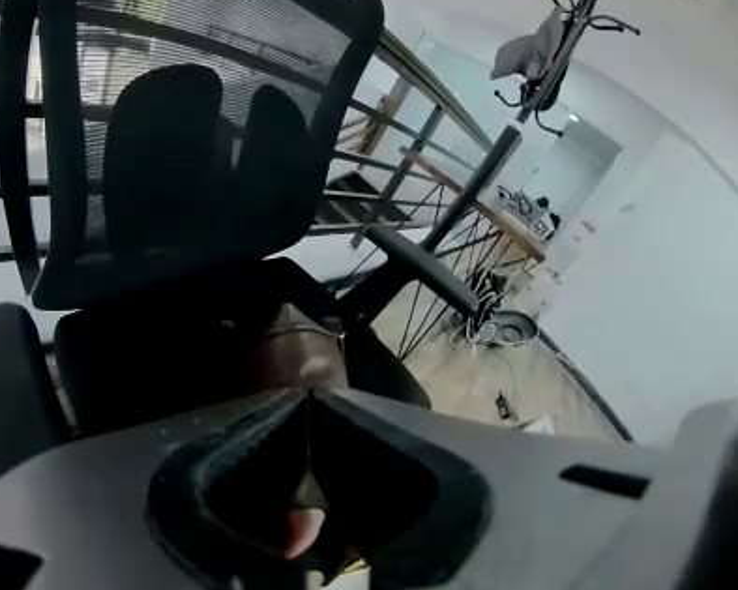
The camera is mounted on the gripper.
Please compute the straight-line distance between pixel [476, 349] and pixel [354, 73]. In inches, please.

67 in

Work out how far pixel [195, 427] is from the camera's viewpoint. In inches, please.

3 in

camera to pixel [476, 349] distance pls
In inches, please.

70 in

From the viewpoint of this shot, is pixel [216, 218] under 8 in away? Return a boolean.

false

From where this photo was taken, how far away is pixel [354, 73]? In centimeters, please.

40 cm

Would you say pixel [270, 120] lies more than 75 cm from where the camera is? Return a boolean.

false

